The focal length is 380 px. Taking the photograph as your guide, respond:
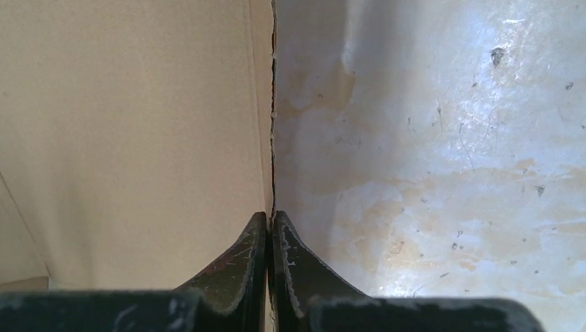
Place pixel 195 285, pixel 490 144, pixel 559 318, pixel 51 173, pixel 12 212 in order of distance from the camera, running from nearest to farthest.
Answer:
pixel 195 285 → pixel 490 144 → pixel 559 318 → pixel 51 173 → pixel 12 212

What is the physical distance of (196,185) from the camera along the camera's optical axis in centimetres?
19.1

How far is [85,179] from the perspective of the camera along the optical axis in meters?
0.211

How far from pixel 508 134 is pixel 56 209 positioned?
24.9 cm

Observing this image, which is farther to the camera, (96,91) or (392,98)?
(96,91)

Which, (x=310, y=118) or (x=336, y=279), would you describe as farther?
(x=310, y=118)

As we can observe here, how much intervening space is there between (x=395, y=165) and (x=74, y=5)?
0.156 m

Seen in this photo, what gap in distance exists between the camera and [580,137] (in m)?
0.136

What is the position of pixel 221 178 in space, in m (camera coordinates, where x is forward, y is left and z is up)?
(0.185, 0.036, -0.006)

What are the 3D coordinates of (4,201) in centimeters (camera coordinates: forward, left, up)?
(23.7, 18.9, -2.3)

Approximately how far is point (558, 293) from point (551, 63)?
0.337 feet

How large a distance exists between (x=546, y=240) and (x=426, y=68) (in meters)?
0.089

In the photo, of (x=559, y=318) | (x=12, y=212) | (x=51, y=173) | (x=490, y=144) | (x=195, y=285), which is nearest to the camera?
(x=195, y=285)

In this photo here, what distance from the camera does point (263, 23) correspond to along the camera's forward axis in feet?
0.474

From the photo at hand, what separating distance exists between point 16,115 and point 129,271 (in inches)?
4.53

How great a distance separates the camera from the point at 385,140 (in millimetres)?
156

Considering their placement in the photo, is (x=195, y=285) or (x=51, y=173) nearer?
(x=195, y=285)

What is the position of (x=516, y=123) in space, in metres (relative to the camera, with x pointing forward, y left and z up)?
(0.139, -0.082, 0.015)

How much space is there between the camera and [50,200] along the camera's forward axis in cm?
22.8

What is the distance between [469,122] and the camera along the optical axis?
0.144 meters

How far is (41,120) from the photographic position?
19.8 cm

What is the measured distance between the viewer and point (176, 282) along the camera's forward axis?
234 millimetres
